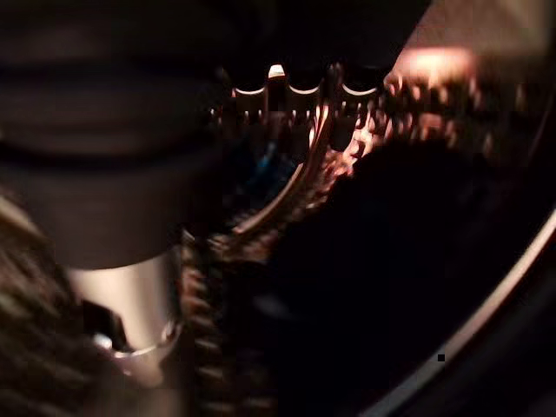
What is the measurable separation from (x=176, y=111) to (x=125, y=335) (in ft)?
0.240

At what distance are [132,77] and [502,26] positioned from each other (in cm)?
14.5

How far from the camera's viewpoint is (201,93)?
2.27 inches

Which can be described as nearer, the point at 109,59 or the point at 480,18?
the point at 109,59

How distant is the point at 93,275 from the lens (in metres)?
0.076

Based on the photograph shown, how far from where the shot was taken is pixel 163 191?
0.065 metres

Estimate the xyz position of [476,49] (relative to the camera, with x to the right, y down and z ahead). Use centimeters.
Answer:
(9.2, -7.5, 11.8)

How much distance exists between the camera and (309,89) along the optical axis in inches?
4.07

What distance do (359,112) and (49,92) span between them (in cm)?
10.0

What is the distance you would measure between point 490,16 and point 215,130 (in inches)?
4.76

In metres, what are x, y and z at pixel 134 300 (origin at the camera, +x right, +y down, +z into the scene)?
(-0.039, 0.024, 0.083)

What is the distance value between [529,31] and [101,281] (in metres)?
0.178

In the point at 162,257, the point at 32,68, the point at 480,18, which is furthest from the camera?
the point at 480,18

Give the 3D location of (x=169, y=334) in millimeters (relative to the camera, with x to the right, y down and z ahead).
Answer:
(-34, 40, 98)

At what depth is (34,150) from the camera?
53 mm

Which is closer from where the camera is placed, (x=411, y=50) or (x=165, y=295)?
(x=165, y=295)

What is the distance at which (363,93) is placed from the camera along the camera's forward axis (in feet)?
0.328

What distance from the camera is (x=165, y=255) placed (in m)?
0.080

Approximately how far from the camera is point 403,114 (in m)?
0.140

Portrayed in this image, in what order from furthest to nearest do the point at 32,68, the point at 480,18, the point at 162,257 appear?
the point at 480,18 → the point at 162,257 → the point at 32,68

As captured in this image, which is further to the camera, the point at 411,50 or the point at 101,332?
the point at 411,50

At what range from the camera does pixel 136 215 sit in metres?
0.067

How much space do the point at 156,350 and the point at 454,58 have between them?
0.571ft
